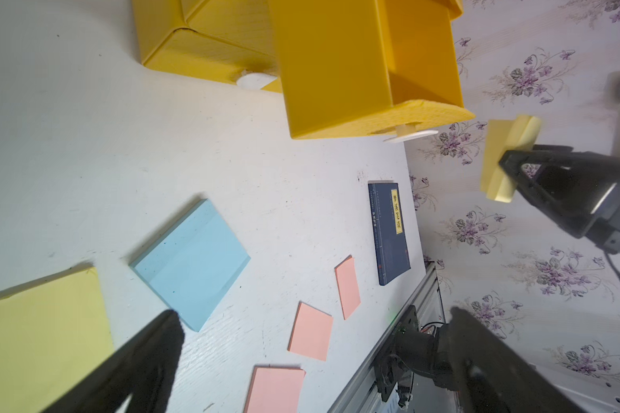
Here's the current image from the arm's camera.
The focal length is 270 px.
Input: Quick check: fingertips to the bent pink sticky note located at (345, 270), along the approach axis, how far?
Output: ~26 centimeters
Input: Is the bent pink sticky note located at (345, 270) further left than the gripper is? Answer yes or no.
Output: no
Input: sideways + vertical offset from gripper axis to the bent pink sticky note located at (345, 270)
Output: right 4 centimeters and down 24 centimeters
